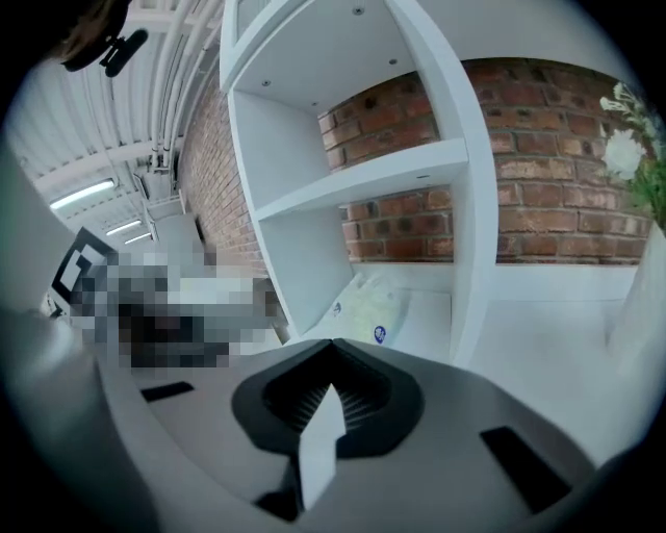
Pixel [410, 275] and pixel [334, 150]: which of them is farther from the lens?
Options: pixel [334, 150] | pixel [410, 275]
pixel [334, 150]
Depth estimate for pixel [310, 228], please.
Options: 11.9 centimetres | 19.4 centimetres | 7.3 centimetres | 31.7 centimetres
31.7 centimetres
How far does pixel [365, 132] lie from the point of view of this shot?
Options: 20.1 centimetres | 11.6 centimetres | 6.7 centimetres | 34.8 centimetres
34.8 centimetres
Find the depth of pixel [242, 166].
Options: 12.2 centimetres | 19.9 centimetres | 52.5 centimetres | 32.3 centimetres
19.9 centimetres
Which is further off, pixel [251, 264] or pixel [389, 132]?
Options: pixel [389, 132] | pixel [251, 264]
pixel [251, 264]
